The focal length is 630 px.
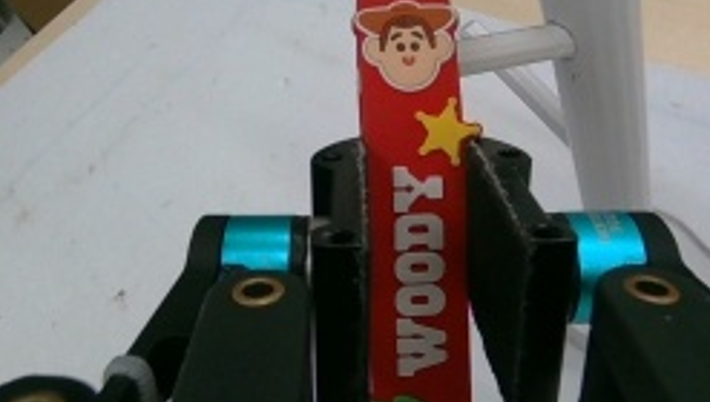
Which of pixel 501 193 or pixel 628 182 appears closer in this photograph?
pixel 501 193

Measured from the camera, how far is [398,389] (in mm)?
102

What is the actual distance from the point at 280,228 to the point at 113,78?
0.43 meters

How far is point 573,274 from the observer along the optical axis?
77mm

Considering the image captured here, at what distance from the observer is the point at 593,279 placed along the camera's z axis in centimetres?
7.9

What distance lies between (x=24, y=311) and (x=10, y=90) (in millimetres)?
247

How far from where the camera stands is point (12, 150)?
1.514ft

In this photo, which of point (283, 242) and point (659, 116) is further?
point (659, 116)

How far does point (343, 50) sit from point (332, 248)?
31.9 cm

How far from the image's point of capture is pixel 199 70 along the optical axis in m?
0.43

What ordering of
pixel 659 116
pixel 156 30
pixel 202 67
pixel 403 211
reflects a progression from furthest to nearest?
pixel 156 30 > pixel 202 67 > pixel 659 116 > pixel 403 211

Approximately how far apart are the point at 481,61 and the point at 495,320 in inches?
1.64

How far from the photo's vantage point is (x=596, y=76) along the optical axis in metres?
0.14

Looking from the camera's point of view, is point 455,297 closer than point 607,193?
Yes

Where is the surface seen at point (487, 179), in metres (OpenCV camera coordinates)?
(0.019, -0.003, 0.090)

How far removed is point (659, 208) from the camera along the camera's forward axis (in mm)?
248

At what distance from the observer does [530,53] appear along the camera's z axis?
12.7 cm

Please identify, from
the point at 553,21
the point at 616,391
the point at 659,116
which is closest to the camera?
the point at 616,391

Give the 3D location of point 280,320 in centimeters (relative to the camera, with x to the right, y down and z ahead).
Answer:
(-0.8, 1.2, 6.5)

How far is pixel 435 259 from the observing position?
0.10 metres

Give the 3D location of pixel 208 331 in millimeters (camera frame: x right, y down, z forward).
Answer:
(-15, 13, 63)

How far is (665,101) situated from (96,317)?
0.982 ft
